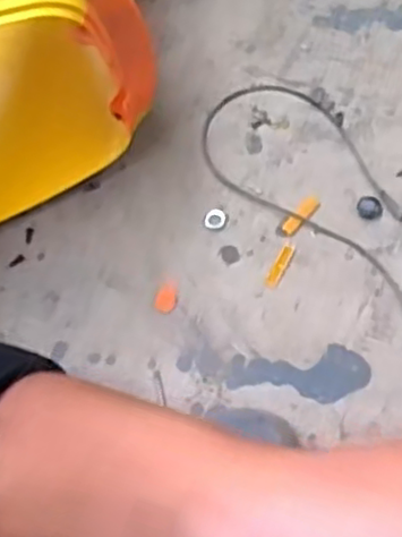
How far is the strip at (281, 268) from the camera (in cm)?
73.9
